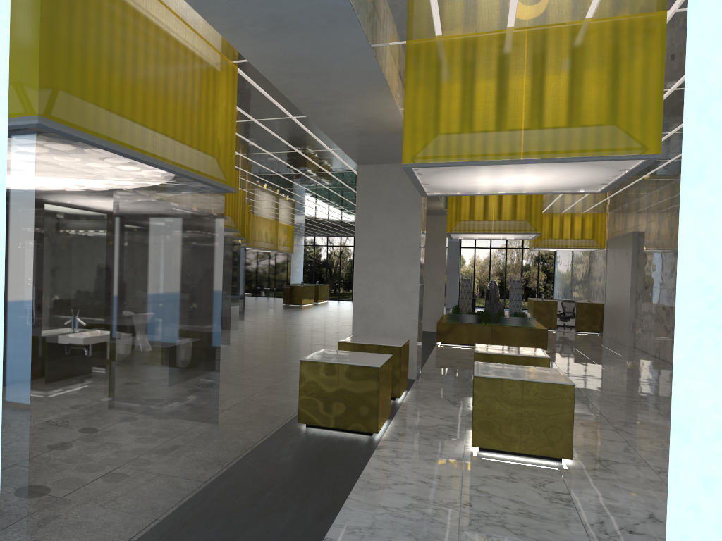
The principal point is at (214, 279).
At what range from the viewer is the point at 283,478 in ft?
24.6

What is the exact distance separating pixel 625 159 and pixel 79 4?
682cm

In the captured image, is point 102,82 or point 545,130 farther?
point 545,130

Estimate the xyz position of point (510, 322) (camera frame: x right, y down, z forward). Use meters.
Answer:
(10.70, 1.57, 21.76)

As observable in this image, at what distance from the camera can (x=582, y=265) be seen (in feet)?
118

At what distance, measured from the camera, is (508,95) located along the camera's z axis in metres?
8.06

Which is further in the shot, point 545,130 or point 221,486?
point 545,130

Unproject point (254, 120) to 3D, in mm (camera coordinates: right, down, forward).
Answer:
(891, -3558, 13405)

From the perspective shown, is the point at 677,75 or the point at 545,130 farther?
the point at 677,75

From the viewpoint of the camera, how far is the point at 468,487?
7.37 metres

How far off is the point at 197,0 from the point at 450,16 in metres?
3.52

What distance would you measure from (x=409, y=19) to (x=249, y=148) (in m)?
8.73

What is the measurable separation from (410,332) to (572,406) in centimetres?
665

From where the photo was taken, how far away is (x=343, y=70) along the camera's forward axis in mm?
8258

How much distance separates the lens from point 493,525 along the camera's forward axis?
627 cm

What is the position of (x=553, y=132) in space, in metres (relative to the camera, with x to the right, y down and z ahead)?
(4.42, -1.92, 7.86)

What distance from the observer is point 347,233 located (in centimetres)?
5067

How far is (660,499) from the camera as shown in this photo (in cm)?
717

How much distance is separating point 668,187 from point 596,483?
17.1 metres

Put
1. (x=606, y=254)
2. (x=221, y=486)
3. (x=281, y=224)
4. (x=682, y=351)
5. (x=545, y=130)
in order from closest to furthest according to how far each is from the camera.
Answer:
(x=682, y=351), (x=221, y=486), (x=545, y=130), (x=606, y=254), (x=281, y=224)

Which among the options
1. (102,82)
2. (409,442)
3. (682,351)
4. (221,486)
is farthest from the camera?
(409,442)

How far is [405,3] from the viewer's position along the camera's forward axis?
733cm

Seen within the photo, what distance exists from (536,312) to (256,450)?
26.7 metres
